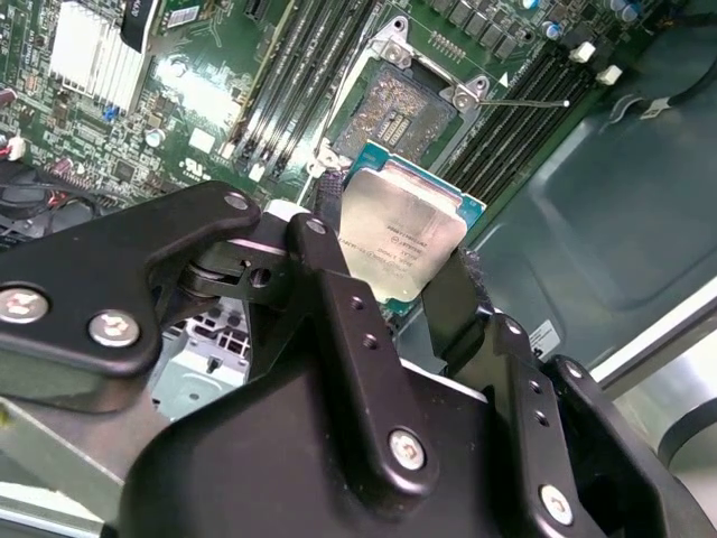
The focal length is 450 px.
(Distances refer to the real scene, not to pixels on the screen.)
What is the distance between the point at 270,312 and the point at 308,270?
22mm

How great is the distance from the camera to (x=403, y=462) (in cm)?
6.0

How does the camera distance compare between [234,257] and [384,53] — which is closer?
[234,257]

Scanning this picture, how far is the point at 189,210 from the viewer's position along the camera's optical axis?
93 millimetres

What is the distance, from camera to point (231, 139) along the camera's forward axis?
0.27 meters

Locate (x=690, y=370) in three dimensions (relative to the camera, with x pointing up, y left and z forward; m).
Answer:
(-0.071, -0.229, 0.301)

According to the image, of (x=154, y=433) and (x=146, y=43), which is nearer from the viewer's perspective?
(x=154, y=433)

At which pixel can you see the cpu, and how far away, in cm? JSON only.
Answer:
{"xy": [407, 225], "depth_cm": 14.4}

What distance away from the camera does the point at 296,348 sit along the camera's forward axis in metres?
0.09

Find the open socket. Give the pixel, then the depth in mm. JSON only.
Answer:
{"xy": [404, 109], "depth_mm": 255}

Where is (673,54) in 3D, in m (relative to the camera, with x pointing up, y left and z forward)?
(0.105, -0.157, 0.218)

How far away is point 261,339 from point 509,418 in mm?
57

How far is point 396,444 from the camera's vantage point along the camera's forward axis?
0.06 m

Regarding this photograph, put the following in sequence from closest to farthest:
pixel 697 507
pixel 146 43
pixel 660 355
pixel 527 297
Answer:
1. pixel 697 507
2. pixel 660 355
3. pixel 146 43
4. pixel 527 297

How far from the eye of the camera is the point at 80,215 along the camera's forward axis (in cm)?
30.4

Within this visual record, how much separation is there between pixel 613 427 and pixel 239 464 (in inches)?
3.22

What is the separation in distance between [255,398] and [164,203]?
48mm

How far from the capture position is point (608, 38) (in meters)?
0.23

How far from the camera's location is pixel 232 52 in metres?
0.24

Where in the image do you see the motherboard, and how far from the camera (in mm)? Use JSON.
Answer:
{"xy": [189, 100], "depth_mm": 257}
